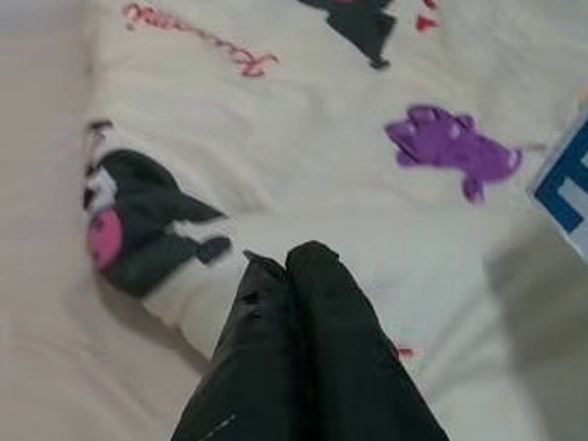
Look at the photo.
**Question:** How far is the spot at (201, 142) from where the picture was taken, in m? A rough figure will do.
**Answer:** Estimated at 0.50 m.

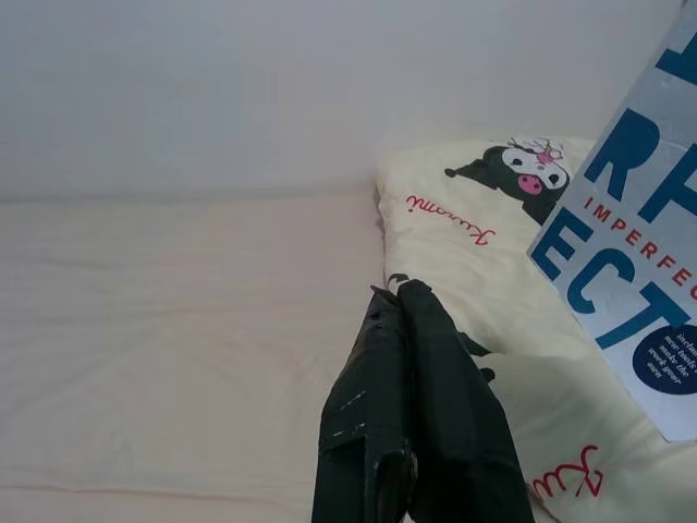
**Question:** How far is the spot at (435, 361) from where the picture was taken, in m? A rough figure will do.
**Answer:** Estimated at 0.07 m.

